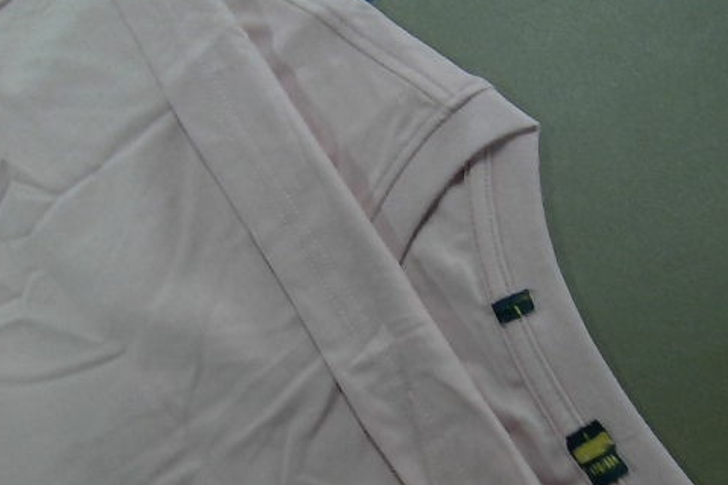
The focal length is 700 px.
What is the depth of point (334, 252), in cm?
24.2
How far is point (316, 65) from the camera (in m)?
0.25
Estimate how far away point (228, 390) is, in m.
0.25
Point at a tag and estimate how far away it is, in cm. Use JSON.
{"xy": [589, 444], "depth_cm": 21.0}
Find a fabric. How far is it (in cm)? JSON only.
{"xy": [238, 437], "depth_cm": 24.5}
